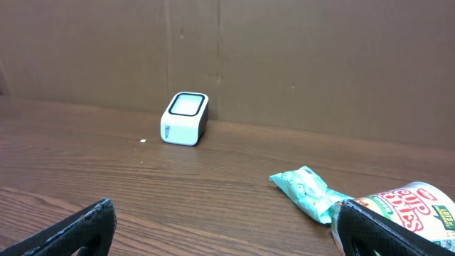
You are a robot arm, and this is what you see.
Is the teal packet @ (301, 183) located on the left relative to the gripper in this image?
nope
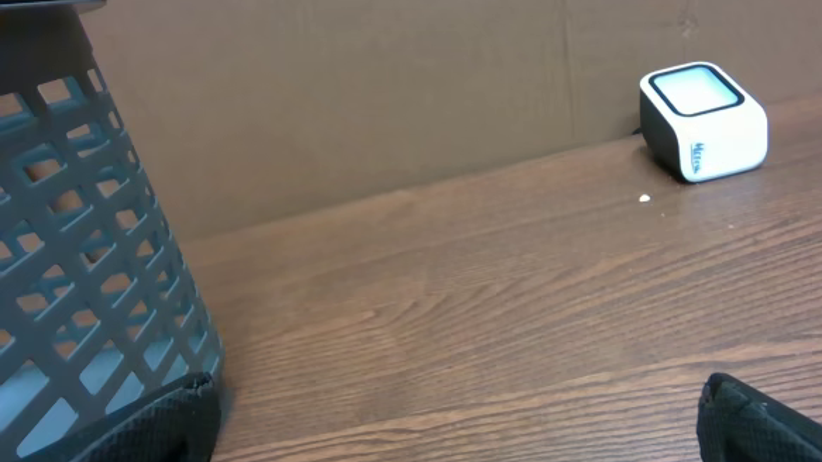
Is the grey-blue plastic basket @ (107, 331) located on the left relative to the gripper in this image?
yep
